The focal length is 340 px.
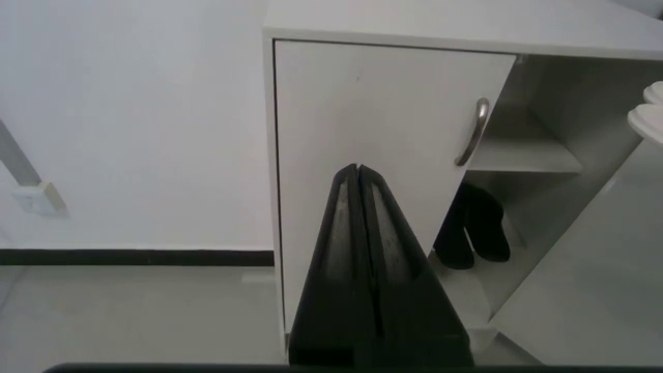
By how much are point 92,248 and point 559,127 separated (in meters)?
1.082

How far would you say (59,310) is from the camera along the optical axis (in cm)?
83.1

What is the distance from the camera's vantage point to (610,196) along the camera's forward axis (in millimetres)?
476

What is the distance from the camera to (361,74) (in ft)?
1.046

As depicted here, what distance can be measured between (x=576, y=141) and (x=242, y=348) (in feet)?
2.629

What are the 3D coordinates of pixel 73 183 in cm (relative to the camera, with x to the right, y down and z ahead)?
(-55.9, -1.3, 73.4)

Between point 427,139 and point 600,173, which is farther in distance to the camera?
point 600,173

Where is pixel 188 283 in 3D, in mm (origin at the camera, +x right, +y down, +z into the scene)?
(-376, 247, 896)

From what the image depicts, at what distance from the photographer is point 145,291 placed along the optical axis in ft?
2.868

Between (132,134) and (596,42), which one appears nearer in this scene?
(596,42)

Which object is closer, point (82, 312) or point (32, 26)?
point (32, 26)

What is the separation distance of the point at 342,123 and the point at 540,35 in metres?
0.215

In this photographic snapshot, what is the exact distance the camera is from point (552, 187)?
597mm

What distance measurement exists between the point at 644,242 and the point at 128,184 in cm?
93.1

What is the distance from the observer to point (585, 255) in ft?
1.783

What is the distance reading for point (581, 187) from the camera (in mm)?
536

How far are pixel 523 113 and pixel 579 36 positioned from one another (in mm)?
331

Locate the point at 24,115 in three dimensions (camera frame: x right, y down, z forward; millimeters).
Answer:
(-564, -137, 624)

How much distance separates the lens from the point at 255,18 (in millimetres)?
534

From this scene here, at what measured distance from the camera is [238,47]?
56.3cm

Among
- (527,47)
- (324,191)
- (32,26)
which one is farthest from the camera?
(32,26)

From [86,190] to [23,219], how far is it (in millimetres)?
202

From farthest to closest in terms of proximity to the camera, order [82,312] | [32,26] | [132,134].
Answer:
1. [82,312]
2. [132,134]
3. [32,26]
